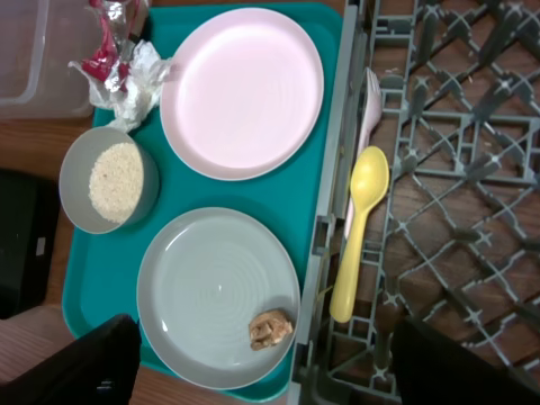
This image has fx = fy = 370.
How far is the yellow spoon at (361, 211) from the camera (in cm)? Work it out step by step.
Physical size ~ 15.3 cm
Opposite edges: (335, 318), (377, 148)
Size in pixels = sqrt((377 - 335)**2 + (318 - 148)**2) = 175 px
Depth = focal length * physical size / size in pixels = 370 * 15.3 / 175 = 32.3 cm
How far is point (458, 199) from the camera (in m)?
0.322
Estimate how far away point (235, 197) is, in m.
0.399
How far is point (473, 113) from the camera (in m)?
0.313
